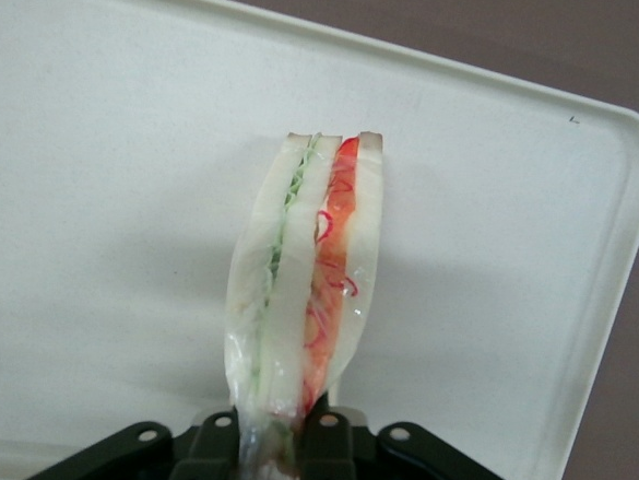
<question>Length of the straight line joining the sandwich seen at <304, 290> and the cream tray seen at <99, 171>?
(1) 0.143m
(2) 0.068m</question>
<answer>1</answer>
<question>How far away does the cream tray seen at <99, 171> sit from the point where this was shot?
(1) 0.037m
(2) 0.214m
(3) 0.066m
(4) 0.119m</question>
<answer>2</answer>
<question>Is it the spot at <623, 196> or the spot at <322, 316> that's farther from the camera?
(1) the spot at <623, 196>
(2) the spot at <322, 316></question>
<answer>1</answer>
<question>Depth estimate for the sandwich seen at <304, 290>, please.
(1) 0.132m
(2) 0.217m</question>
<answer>1</answer>
